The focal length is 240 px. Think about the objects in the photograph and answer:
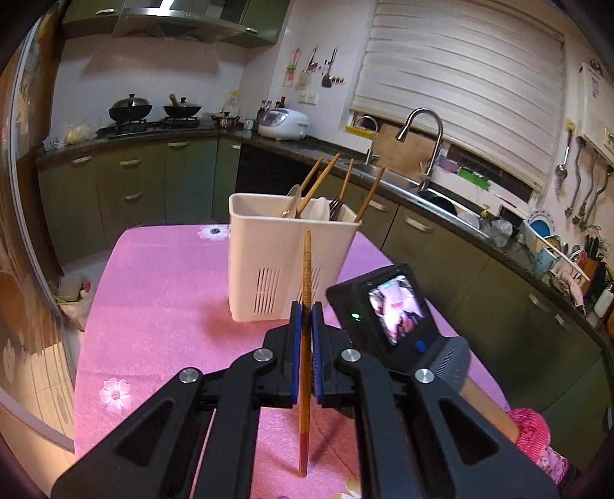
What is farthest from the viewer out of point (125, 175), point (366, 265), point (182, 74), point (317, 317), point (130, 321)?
point (182, 74)

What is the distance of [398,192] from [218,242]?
71.0 cm

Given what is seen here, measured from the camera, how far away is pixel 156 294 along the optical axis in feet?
0.97

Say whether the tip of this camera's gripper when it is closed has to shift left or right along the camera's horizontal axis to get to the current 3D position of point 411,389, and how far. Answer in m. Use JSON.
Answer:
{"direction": "right", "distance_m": 0.034}

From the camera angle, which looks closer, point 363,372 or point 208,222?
point 363,372

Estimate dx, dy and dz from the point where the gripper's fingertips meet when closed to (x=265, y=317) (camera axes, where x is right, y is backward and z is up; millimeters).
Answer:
(-52, -175, -52)

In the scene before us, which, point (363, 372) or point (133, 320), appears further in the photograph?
point (133, 320)

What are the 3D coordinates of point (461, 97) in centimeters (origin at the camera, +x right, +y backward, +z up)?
(93.8, -95.1, 92.5)

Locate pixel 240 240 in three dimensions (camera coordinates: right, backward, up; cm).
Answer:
(-6.2, -22.5, 1.2)

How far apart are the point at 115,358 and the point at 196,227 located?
33.3 cm

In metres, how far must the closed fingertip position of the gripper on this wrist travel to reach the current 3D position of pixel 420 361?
0.09

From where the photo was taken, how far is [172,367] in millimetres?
214

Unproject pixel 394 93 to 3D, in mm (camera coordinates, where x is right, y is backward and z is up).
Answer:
(586, -1209, 1036)

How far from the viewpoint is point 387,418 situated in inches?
1.90

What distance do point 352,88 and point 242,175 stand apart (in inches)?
38.43

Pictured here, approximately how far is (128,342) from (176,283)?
12.6cm

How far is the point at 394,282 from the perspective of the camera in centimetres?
17.9

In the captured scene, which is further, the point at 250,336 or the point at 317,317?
the point at 250,336

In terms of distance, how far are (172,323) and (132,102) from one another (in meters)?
1.50

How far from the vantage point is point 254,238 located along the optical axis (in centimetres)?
22.7

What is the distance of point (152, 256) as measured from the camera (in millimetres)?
360

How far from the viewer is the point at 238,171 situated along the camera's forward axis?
1.40 meters

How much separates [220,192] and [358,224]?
1554mm

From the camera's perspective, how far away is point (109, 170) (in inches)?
37.25

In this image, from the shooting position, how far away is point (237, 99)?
1846 mm

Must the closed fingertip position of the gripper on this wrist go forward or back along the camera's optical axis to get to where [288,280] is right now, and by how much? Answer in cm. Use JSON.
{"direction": "forward", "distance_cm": 14.3}

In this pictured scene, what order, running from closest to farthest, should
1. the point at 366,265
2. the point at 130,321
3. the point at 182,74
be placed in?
the point at 130,321 → the point at 366,265 → the point at 182,74
